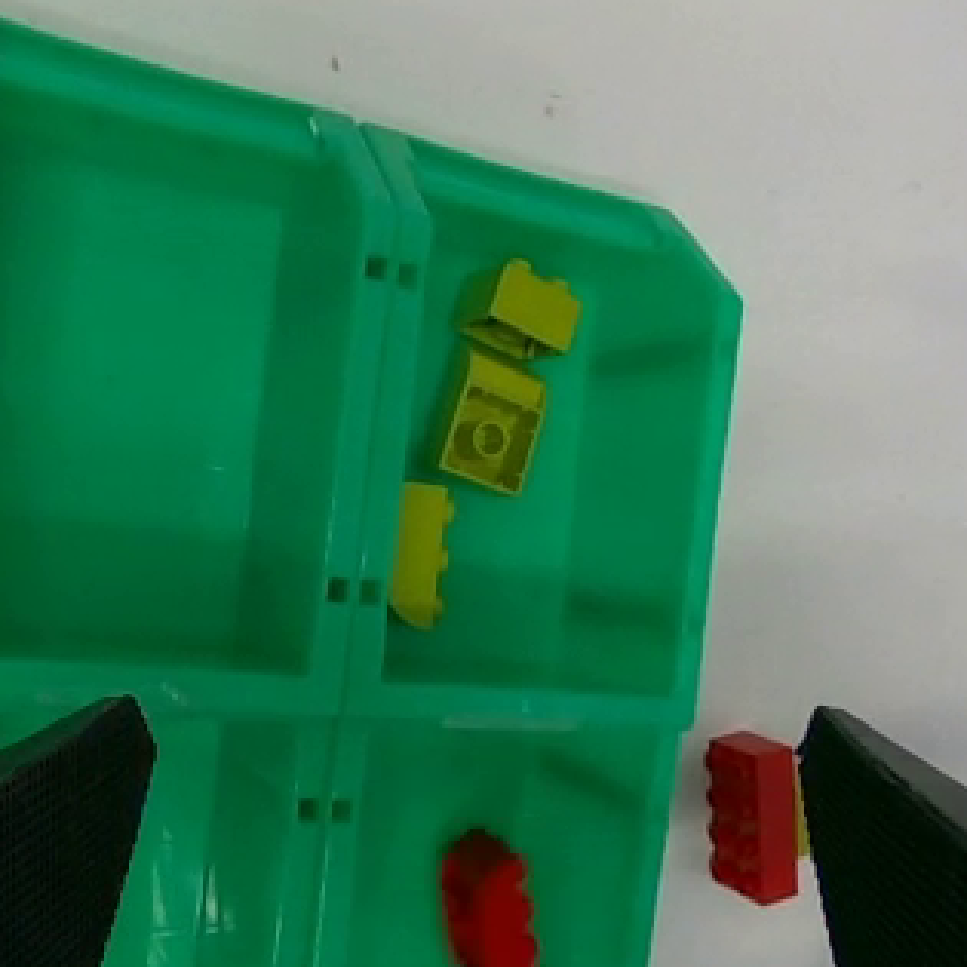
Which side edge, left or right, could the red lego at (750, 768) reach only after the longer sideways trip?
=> left
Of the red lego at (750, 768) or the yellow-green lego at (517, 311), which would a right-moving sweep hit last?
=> the red lego
